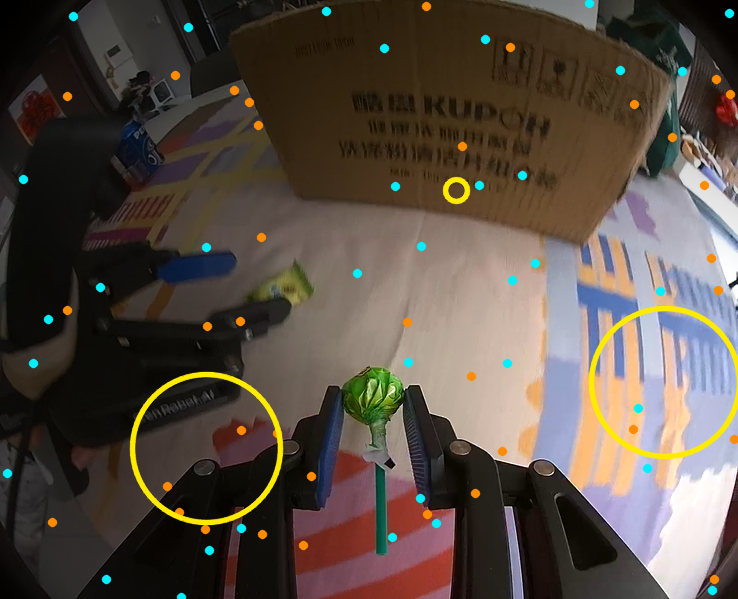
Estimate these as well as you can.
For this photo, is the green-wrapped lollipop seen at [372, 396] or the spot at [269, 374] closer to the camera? The green-wrapped lollipop seen at [372, 396], it seems.
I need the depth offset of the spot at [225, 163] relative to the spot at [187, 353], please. The spot at [225, 163] is 177 mm farther back.
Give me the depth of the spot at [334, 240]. That's 194 mm.
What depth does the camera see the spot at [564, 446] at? Close to 120 mm.
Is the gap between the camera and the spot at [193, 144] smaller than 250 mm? no
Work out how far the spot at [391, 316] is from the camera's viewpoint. It's about 166 mm away.
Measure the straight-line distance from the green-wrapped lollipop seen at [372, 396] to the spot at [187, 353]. Looks like 76 mm.
